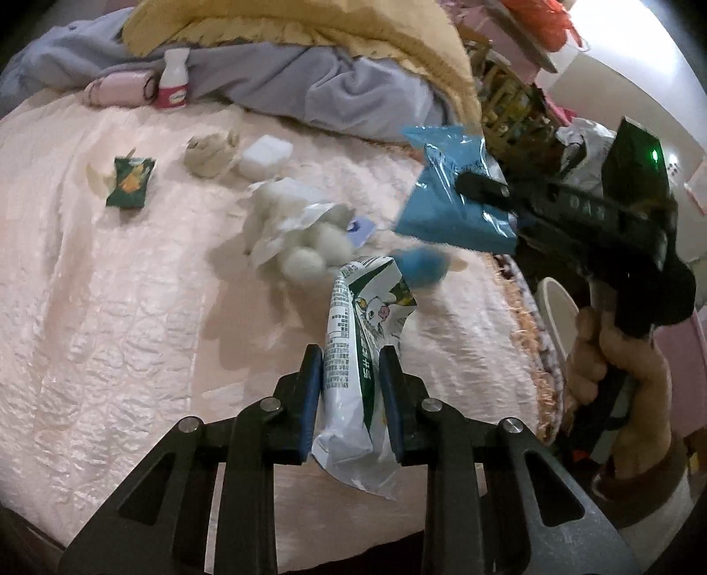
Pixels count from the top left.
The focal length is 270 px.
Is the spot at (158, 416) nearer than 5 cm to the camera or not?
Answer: no
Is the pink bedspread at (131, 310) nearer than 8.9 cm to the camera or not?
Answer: no
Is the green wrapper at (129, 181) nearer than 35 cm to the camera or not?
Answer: yes
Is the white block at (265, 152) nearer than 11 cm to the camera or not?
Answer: no
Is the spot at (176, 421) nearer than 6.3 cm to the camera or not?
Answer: no
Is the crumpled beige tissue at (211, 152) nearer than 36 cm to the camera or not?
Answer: yes
